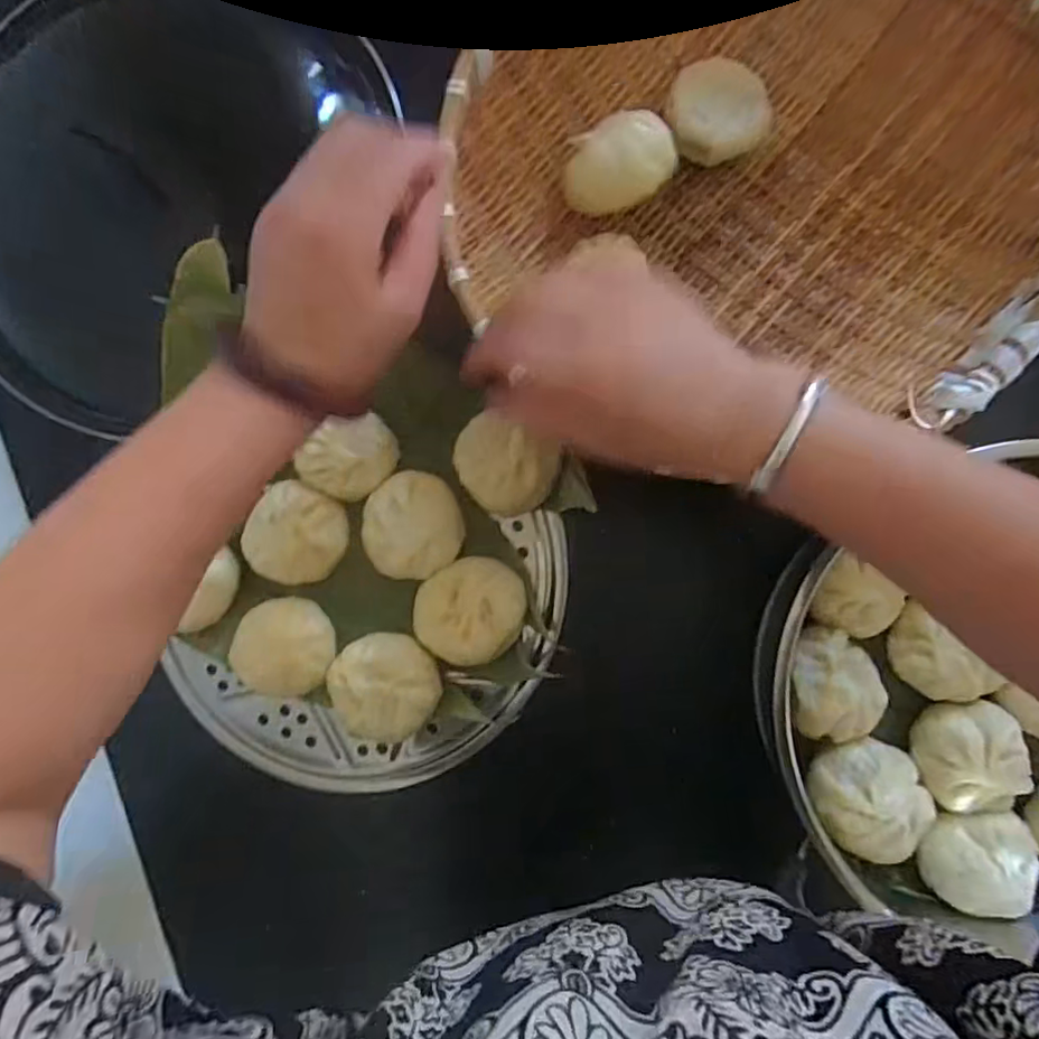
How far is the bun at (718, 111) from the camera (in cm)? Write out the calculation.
Edge pixels: (716, 56), (716, 165)
True span ≈ 7.5 cm
Span in the image = 165 − 56 = 109 px
Focal length ≈ 650 px
Depth = focal length × true span ÷ span in the image = 650 × 7.5 ÷ 109 = 44.7 cm
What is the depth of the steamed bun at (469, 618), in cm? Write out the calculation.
Edge pixels: (412, 612), (527, 612)
True span ≈ 7.9 cm
Span in the image = 527 − 412 = 115 px
Depth = focal length × true span ÷ span in the image = 650 × 7.9 ÷ 115 = 44.7 cm
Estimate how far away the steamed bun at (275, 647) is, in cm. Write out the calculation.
Edge pixels: (229, 648), (336, 647)
True span ≈ 7.6 cm
Span in the image = √((336 − 229)² + (648 − 647)²) = 107 px
Depth = focal length × true span ÷ span in the image = 650 × 7.6 ÷ 107 = 46.2 cm
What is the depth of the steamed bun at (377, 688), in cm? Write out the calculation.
Edge pixels: (325, 688), (443, 688)
True span ≈ 8.1 cm
Span in the image = 443 − 325 = 118 px
Depth = focal length × true span ÷ span in the image = 650 × 8.1 ÷ 118 = 44.6 cm
